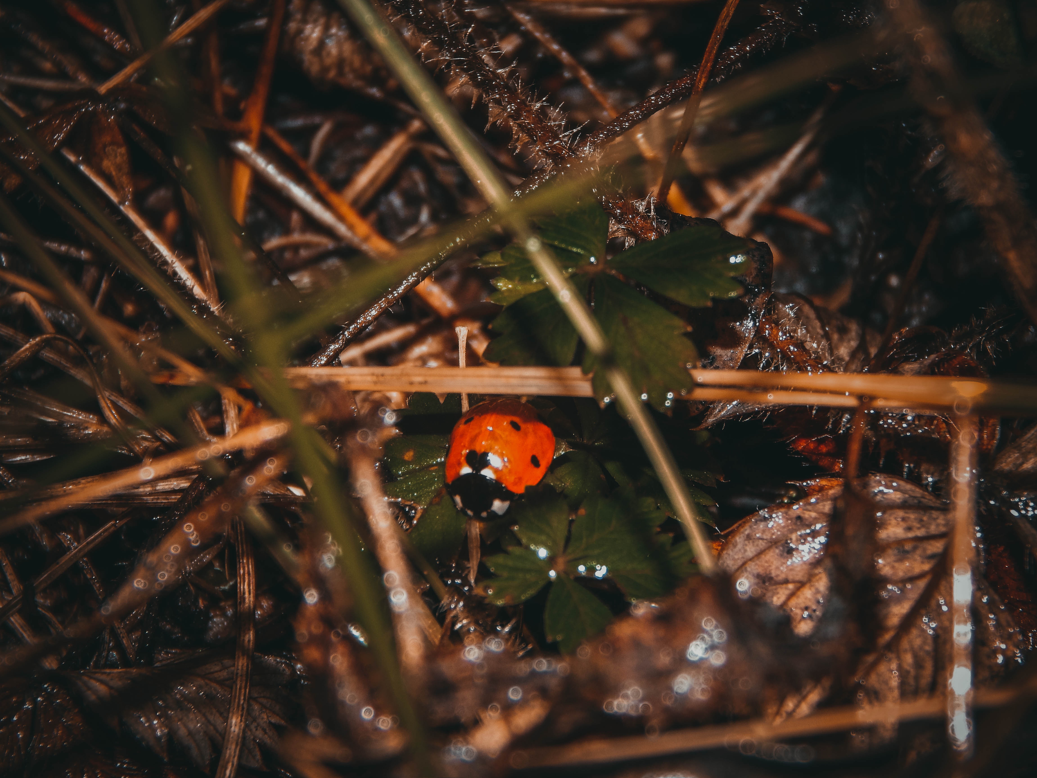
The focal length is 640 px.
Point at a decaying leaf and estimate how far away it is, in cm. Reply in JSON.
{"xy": [896, 585], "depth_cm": 3.8}
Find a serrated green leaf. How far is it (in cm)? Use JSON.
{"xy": [688, 263], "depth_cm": 4.2}
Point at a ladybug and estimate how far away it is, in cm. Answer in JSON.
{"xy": [497, 455], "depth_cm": 4.1}
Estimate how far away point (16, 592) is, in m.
0.047
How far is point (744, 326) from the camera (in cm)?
4.7
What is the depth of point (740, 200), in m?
0.060
